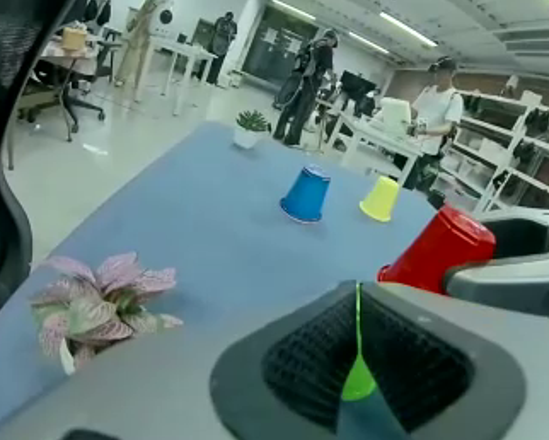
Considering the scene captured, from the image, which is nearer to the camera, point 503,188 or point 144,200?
point 144,200

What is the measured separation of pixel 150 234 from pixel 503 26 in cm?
431.6

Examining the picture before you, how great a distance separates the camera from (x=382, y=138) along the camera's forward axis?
164.8 centimetres

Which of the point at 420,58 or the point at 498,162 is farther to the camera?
the point at 420,58

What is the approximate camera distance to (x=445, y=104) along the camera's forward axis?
1630 millimetres

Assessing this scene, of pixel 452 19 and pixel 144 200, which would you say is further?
pixel 452 19

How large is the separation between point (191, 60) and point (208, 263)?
10.049ft

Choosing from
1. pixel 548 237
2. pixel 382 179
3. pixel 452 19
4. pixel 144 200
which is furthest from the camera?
pixel 452 19

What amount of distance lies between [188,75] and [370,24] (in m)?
3.571

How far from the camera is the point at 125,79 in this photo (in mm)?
3000

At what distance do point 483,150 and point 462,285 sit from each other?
11.902ft

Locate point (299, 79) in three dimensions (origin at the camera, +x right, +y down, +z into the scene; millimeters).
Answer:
(239, -1748, 2922)

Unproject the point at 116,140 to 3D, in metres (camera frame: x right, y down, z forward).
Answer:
(-1.306, -0.568, 1.995)

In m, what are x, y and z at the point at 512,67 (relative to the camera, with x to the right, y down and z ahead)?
(3.629, -2.268, 2.386)

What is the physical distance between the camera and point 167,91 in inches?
134.37

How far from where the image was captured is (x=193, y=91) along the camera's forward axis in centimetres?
416.5

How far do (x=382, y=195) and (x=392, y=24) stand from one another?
494.2 cm

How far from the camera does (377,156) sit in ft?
7.010

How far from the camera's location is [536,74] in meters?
2.012

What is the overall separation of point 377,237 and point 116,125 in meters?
2.540

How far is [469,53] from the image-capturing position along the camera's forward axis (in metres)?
3.101

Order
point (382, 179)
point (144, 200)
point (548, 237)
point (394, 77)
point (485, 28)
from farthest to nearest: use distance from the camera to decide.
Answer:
1. point (394, 77)
2. point (485, 28)
3. point (382, 179)
4. point (144, 200)
5. point (548, 237)

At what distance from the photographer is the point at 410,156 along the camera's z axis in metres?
1.720
